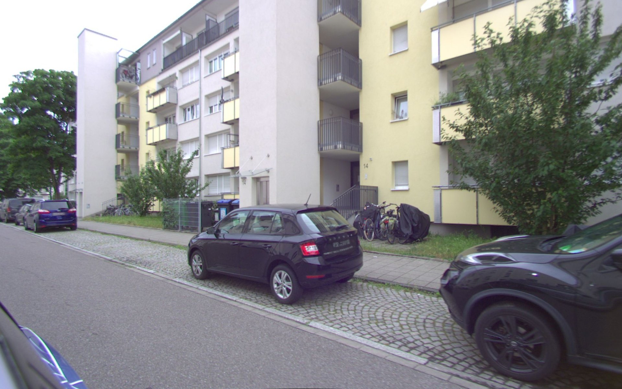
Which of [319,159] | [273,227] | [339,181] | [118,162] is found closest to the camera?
[273,227]

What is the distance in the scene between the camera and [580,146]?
288 inches

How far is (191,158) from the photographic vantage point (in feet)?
78.6

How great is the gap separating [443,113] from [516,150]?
246 centimetres

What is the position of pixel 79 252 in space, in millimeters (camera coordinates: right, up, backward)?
(-6966, -1753, -9929)

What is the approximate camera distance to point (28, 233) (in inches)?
655

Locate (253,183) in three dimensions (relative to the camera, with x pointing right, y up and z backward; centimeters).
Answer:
(-214, 40, -1312)

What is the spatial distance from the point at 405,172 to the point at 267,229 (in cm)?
905

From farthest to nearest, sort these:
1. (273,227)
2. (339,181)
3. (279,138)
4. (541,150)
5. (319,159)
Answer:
(339,181)
(319,159)
(279,138)
(541,150)
(273,227)

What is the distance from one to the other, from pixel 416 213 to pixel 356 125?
5.66 metres

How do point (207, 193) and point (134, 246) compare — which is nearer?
point (134, 246)

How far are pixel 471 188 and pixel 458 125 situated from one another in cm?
254

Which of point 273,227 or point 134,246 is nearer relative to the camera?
point 273,227

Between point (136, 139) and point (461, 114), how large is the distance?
104ft

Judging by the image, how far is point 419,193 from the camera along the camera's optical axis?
12634mm

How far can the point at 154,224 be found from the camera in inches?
669

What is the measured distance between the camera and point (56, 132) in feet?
127

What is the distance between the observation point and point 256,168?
41.8 ft

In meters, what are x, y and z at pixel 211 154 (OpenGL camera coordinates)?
(-6.55, 2.62, -22.24)

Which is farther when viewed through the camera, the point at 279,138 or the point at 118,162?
the point at 118,162

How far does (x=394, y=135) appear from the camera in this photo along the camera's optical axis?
43.7 feet

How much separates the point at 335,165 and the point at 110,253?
1061 centimetres

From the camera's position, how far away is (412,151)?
12.8 meters
